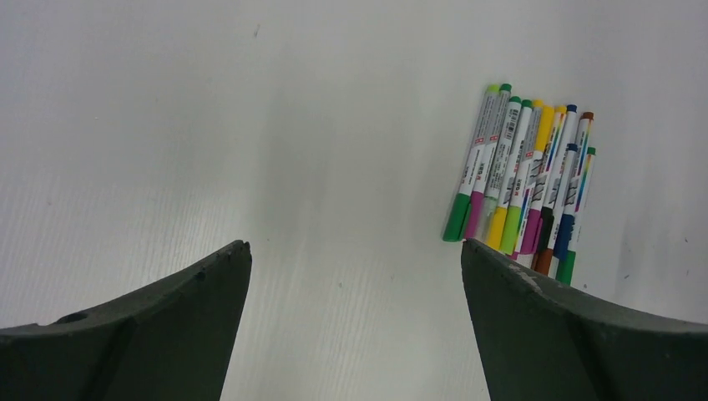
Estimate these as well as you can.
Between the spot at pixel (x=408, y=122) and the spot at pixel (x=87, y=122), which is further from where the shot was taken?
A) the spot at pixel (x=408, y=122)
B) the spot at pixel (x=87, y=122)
A) the spot at pixel (x=408, y=122)

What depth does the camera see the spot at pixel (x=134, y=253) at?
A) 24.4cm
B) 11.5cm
A) 24.4cm

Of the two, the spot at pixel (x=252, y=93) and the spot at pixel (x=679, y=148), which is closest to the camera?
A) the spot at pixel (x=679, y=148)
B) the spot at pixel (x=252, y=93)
B) the spot at pixel (x=252, y=93)

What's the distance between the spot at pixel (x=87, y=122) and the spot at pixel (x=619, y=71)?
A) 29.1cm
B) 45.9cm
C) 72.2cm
B) 45.9cm

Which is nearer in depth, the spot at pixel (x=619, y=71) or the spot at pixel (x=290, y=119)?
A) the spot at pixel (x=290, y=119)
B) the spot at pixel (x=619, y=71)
A) the spot at pixel (x=290, y=119)

